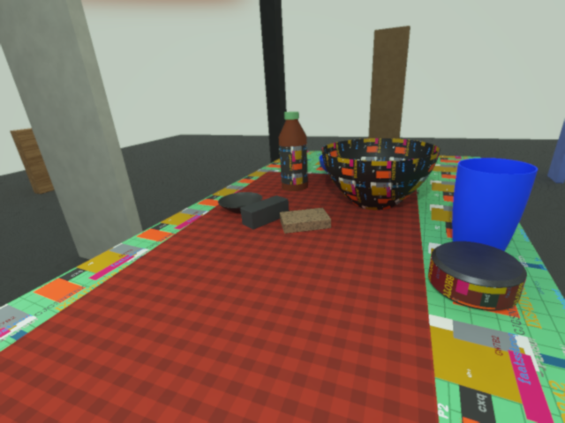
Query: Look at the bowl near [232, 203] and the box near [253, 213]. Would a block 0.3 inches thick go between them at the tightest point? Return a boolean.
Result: true
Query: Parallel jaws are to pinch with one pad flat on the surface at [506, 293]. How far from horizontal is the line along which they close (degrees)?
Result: 0°
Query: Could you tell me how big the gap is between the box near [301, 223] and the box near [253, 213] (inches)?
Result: 0.3 inches
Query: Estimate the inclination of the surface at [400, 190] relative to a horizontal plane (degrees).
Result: 57°
